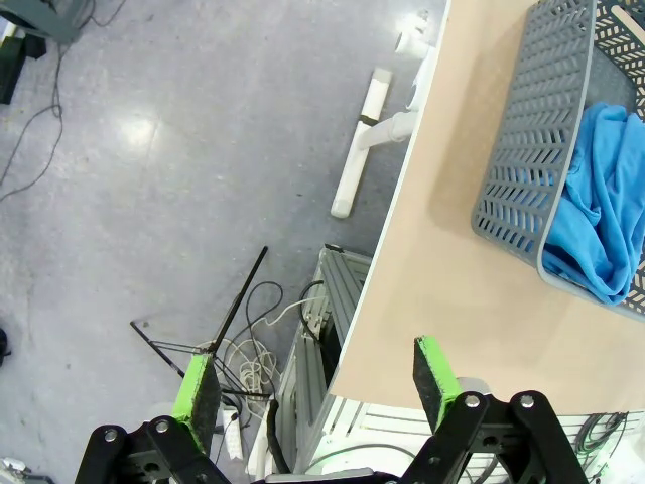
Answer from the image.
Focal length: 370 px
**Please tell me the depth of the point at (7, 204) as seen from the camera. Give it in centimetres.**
Maybe 109.7 cm.

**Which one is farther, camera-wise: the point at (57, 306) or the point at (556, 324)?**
I'd go with the point at (57, 306).

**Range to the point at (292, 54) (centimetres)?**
Approximately 108.5 cm.

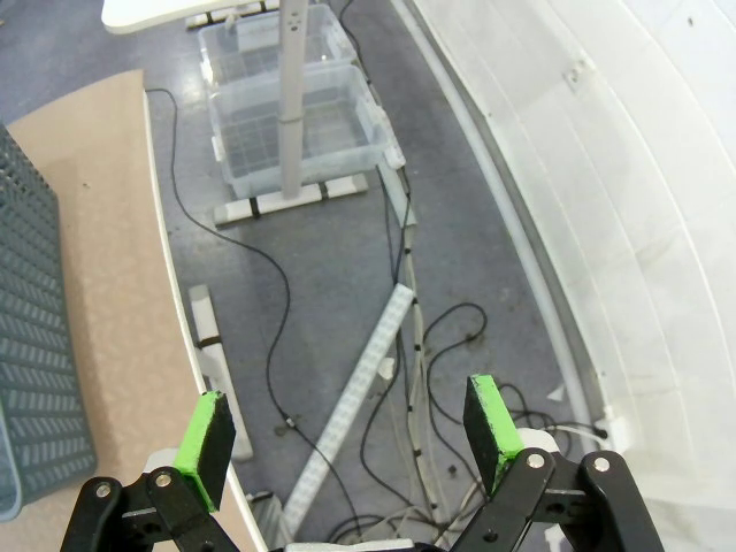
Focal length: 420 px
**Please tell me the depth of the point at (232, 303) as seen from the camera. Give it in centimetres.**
Maybe 122.2 cm.

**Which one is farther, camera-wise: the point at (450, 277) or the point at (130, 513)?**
I'd go with the point at (450, 277).

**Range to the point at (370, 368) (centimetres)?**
Approximately 121.4 cm.

